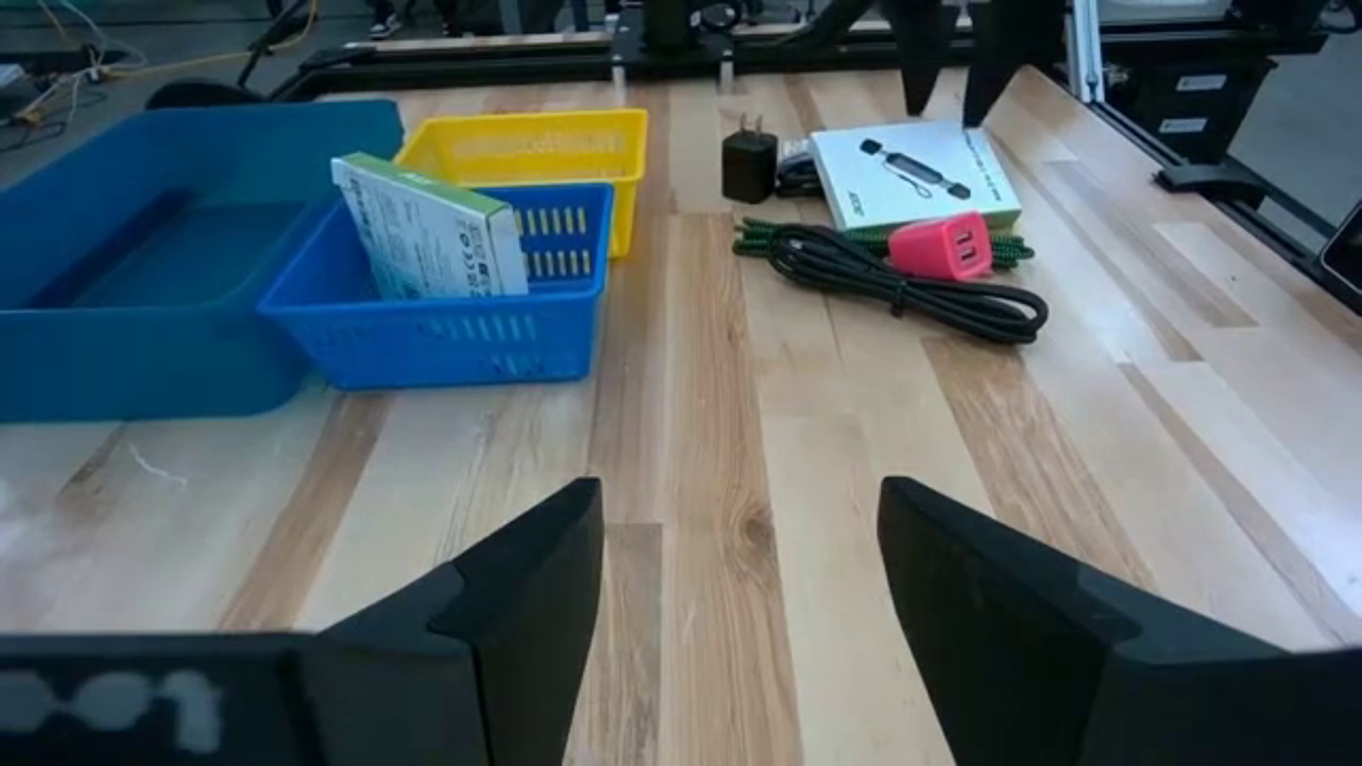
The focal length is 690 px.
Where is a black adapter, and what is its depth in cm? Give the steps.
Pixel: (750, 147)
Edge pixels: (745, 200), (751, 130)
Apparent size = √((751 - 745)² + (200 - 130)²) = 70 px
Actual size ≈ 4.6 cm
Distance from the camera = focal length × actual size / apparent size = 690 × 4.6 / 70 = 45.3 cm
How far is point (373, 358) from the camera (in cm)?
32.1
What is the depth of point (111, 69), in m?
3.469
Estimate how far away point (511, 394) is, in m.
0.338
